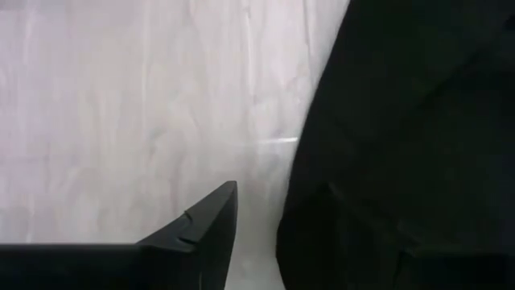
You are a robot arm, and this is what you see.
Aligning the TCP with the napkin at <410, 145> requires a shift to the right.
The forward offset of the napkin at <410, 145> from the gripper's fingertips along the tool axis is 25 millimeters.
